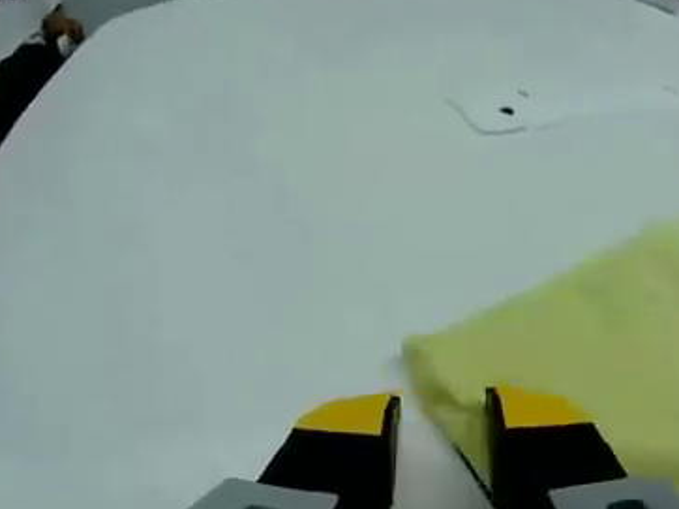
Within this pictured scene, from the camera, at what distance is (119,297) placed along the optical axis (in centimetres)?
17.7

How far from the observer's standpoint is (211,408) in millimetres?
141

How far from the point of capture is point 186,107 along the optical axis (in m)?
0.290

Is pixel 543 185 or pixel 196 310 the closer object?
pixel 196 310

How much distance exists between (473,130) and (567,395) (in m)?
0.179

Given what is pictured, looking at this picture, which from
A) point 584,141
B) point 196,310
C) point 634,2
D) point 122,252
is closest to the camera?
point 196,310

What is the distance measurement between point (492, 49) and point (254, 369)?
0.349 m

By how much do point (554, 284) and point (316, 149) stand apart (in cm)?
15.5

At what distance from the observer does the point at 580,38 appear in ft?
1.191

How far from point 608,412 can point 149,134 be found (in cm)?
32.4

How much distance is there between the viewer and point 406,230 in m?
0.188

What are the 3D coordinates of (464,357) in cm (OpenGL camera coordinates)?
(4.3, -3.8, -13.6)

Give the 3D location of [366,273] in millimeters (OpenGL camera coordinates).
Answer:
(12, -8, -174)

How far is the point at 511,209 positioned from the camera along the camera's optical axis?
7.45 inches

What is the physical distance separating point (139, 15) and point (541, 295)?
0.756 metres

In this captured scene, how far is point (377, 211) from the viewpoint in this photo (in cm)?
19.7

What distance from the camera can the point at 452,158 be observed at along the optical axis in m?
0.219

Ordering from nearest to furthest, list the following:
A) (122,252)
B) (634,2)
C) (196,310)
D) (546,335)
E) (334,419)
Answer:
(334,419) → (546,335) → (196,310) → (122,252) → (634,2)

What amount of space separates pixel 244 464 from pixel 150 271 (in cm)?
10.5

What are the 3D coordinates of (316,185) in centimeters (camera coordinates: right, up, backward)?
(-1.3, 3.7, -21.4)

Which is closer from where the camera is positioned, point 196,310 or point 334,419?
point 334,419

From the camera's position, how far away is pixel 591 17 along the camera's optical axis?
431 mm

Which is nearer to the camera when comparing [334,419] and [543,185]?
[334,419]
